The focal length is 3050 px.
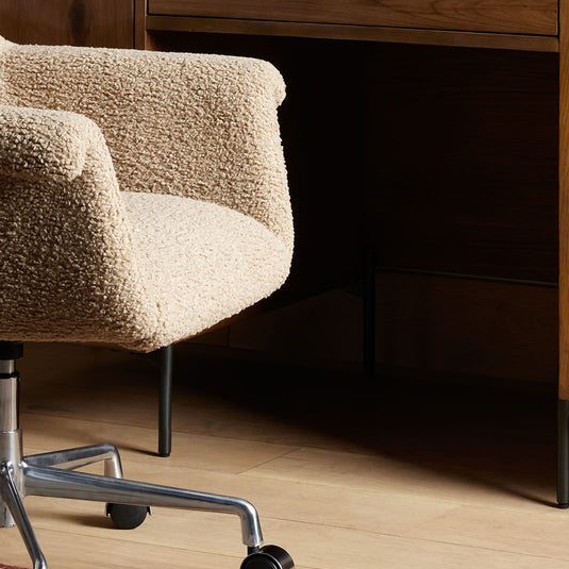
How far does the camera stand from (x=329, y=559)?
3582mm

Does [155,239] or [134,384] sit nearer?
[155,239]

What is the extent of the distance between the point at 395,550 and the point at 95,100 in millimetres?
679

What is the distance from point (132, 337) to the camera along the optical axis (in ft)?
10.1

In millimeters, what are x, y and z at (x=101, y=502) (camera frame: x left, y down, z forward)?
(223, 266, 3733)

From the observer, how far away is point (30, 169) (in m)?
2.90

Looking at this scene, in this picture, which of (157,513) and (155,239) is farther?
(157,513)

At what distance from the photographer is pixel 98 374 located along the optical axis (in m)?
4.97

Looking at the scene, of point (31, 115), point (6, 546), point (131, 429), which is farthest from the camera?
point (131, 429)

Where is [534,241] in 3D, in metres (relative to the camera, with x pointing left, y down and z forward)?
(-0.39, -0.07, 4.84)

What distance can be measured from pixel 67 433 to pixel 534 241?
2.84ft

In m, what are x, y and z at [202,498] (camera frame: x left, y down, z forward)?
(0.09, 0.23, 3.35)

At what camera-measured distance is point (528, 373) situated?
4.86 meters

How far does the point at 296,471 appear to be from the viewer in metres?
4.17

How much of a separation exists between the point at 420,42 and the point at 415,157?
1.12 meters

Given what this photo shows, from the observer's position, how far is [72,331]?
121 inches

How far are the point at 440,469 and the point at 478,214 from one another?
0.78 metres

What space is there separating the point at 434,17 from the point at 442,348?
4.05ft

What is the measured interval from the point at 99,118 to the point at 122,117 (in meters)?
0.05

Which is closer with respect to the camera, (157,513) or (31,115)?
(31,115)

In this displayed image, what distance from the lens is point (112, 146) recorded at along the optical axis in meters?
3.77

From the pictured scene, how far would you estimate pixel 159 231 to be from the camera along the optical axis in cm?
327

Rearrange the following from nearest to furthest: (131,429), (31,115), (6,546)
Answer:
(31,115) → (6,546) → (131,429)
